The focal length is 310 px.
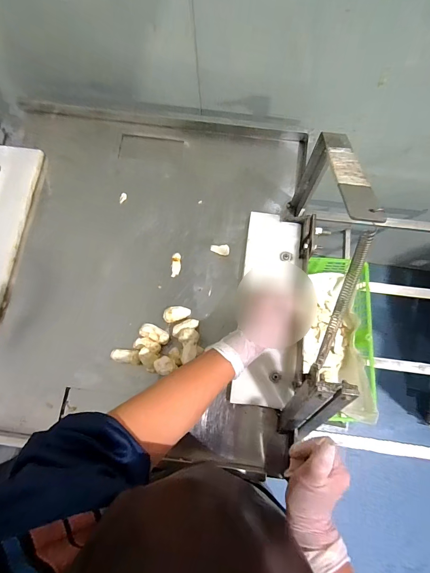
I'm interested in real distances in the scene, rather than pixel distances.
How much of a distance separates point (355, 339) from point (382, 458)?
0.819 meters

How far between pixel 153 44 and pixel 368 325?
2.163ft

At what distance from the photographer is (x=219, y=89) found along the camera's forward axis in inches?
23.08

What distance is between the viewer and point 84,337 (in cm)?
51.6

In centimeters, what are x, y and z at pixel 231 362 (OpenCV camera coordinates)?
(2.0, 9.2, 37.5)

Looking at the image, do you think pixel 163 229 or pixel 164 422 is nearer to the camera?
pixel 164 422

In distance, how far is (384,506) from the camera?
3.765 feet

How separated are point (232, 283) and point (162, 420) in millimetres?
263

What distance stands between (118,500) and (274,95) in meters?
0.668

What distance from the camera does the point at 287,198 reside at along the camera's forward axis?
0.566 metres

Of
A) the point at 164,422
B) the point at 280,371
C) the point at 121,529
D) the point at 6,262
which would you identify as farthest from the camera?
the point at 6,262

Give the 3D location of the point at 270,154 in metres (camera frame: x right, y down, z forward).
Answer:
(0.104, -0.246, 0.589)

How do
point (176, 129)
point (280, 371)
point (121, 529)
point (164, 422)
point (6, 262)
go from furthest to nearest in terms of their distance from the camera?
point (176, 129)
point (6, 262)
point (280, 371)
point (164, 422)
point (121, 529)

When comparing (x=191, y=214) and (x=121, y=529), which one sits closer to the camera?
(x=121, y=529)

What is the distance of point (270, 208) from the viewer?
56.0 cm

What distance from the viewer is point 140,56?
0.569 meters

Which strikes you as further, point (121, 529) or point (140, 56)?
point (140, 56)

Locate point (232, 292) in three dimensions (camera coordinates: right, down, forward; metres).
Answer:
(0.030, 0.012, 0.527)

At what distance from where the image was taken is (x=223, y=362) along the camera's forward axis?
37.9 cm

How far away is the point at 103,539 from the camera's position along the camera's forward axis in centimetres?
18.3

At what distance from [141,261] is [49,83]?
462 mm

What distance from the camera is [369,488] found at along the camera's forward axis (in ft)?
3.788

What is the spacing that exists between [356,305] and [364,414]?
0.230 meters
